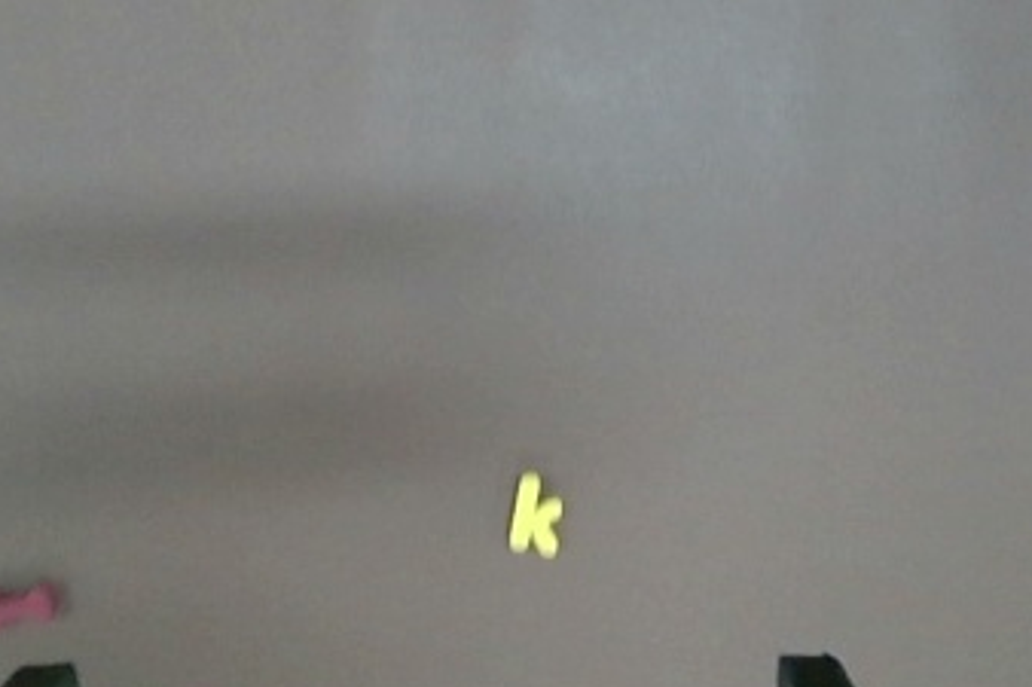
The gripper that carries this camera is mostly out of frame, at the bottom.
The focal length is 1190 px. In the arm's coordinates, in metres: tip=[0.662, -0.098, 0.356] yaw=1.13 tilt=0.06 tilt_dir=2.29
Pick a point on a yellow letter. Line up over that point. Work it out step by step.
Yellow letter: at (535, 517)
Going straight down, the gripper lands at: (460, 330)
Error right in the image ≈ 0.032 m
Error up in the image ≈ -0.083 m
Image right, in the arm's axes = (cos(yaw), sin(yaw)) = (cos(1.13), sin(1.13)) = (0.427, 0.904)
Image up, in the arm's axes = (-sin(yaw), cos(yaw)) = (-0.904, 0.427)
Move = error right * image right + error up * image up = 0.032 * (0.427, 0.904) + (-0.083) * (-0.904, 0.427) = (0.089, -0.007) m
Target = tip + move = (0.662, -0.098) + (0.089, -0.007) = (0.751, -0.105) m
Length of the move = sqrt(0.089^2 + (-0.007)^2) = 0.089 m
Lined up to begin with (within 0.02 m)? 0.089 >= 0.02, so no
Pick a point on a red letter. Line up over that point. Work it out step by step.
Red letter: at (22, 599)
Going straight down, the gripper lands at: (460, 330)
Error right in the image ≈ -0.194 m
Error up in the image ≈ -0.116 m
Image right, in the arm's axes = (cos(yaw), sin(yaw)) = (cos(1.13), sin(1.13)) = (0.427, 0.904)
Image up, in the arm's axes = (-sin(yaw), cos(yaw)) = (-0.904, 0.427)
Move = error right * image right + error up * image up = -0.194 * (0.427, 0.904) + (-0.116) * (-0.904, 0.427) = (0.022, -0.225) m
Target = tip + move = (0.662, -0.098) + (0.022, -0.225) = (0.684, -0.323) m
Length of the move = sqrt(0.022^2 + (-0.225)^2) = 0.226 m
Lined up to begin with (within 0.02 m)? 0.226 >= 0.02, so no
